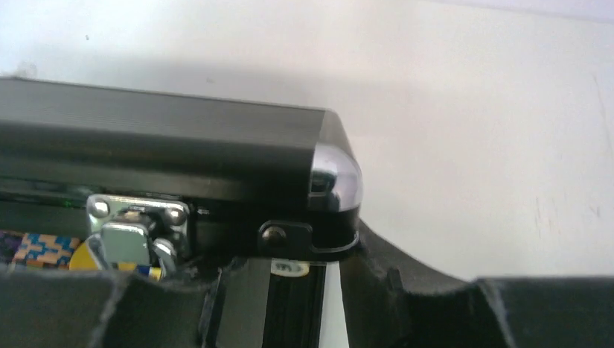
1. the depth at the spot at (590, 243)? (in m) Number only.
0.288
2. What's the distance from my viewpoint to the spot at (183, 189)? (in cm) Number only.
8.6
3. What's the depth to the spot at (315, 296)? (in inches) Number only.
9.4
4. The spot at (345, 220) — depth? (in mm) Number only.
88
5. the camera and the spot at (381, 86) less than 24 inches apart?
yep
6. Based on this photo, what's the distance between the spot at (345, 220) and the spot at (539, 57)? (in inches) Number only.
16.5
